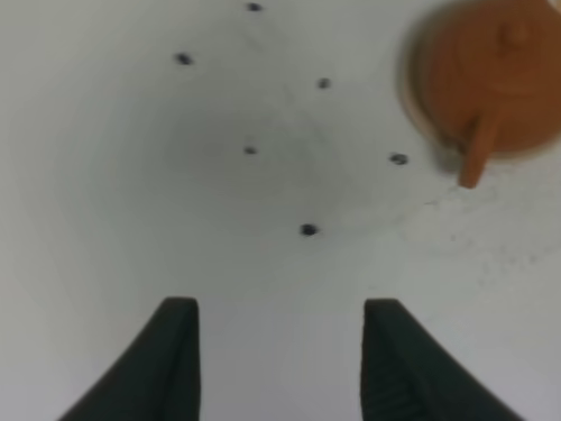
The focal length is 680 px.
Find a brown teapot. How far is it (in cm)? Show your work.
Position in the image: (503, 67)
Endpoints: (461, 9), (540, 144)
Apparent size = √((540 - 461)² + (144 - 9)²) = 156 px
Physical size ≈ 8.2 cm
Distance = focal length · physical size / apparent size = 680 · 8.2 / 156 = 35.7 cm
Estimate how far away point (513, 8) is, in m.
0.354
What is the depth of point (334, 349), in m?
0.368
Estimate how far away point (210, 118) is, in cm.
41.7
